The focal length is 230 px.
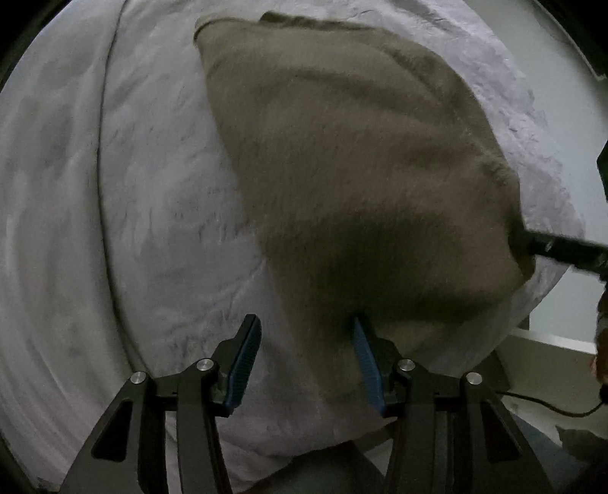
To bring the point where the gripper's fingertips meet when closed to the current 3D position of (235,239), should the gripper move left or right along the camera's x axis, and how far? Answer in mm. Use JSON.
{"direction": "left", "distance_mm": 41}

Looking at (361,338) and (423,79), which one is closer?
(361,338)

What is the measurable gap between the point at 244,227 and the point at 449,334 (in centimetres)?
16.2

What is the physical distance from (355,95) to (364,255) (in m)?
0.094

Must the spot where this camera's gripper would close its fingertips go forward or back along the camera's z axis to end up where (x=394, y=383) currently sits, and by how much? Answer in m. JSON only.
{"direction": "back", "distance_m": 0.061}

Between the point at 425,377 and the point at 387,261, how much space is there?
0.065 metres

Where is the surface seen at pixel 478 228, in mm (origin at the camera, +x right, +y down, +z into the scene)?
(114, -20, 123)

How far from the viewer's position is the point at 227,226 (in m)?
0.132

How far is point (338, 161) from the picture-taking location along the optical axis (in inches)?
4.26

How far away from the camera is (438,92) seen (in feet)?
0.432

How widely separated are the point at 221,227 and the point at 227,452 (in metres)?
0.162

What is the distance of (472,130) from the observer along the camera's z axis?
0.444 ft

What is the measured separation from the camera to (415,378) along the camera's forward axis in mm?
67

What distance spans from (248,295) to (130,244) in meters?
0.087

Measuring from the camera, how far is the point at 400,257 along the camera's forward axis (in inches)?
4.67

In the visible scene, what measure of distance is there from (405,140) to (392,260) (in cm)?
7.0

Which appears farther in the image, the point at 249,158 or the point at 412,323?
the point at 412,323

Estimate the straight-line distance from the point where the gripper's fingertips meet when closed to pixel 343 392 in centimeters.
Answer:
6.2

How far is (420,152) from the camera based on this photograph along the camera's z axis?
0.385ft

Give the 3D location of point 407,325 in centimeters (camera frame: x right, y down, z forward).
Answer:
(6.2, 4.1, 13.0)

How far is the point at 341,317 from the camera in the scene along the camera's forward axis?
124 mm

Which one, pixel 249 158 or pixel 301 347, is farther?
pixel 301 347

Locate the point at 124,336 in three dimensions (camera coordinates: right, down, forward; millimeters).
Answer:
(-121, 52, 116)

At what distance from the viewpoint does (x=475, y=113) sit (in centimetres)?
13.5

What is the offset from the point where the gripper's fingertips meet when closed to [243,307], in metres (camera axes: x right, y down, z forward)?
(-0.036, -0.006, 0.001)
